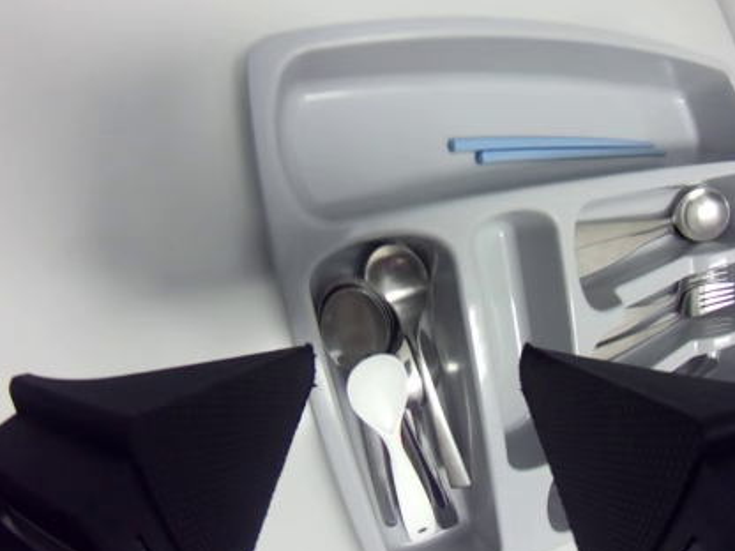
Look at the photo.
What's the depth to the white plastic spoon at <377, 387> (meters)? Answer in a sentence.
Answer: The camera is 0.170 m from the white plastic spoon at <377, 387>.
What's the depth of the grey plastic drawer organizer at <280, 98> in this frame (meters)? Tell me briefly.
Answer: Around 0.151 m.
Estimate the camera's range to the point at <177, 90>. [meters] Tell me briefly.
Answer: About 0.162 m from the camera.
which one closer to camera, the point at <219, 274> or the point at <511, 168>? Answer in a sentence.
Answer: That would be the point at <219, 274>.
Which is the closer of the two, the point at <675, 16> or the point at <124, 92>? Answer in a sentence.
Answer: The point at <124, 92> is nearer.
the depth at the point at <197, 271> (meters)? Answer in a sentence.
Answer: It's about 0.169 m away.
Give the depth of the point at <442, 382> relative to the camera. [meters] Tell me briefly.
Answer: 0.186 m.
